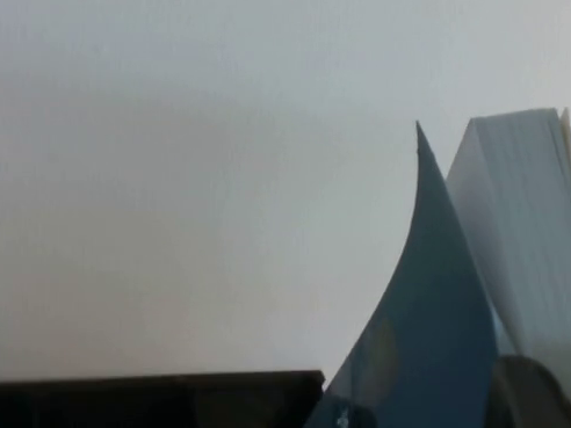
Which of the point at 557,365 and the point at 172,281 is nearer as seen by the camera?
the point at 557,365

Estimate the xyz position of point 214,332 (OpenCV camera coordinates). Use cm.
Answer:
(-4.1, 6.9, 40.6)

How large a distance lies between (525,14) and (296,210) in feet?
0.461

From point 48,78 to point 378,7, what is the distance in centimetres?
14.0

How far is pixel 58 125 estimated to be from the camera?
29.9 centimetres

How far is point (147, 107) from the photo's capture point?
30.3 cm

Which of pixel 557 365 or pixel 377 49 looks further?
pixel 377 49

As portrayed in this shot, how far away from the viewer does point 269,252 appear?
37.5cm

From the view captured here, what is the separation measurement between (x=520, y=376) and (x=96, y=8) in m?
0.237

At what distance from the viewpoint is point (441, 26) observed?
0.305 meters

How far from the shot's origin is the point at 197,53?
29.7cm

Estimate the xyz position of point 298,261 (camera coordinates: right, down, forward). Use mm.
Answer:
(7, 26, 384)

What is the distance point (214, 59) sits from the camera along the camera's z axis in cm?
30.0

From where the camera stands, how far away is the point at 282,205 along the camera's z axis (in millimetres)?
354

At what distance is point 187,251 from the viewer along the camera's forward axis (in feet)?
1.181

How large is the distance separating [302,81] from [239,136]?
0.124 feet

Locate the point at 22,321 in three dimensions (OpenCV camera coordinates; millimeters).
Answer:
(-134, 55, 364)

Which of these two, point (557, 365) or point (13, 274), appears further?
point (13, 274)

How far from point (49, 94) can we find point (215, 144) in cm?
7.3

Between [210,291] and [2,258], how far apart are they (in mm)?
106

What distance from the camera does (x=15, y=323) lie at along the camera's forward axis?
0.364m
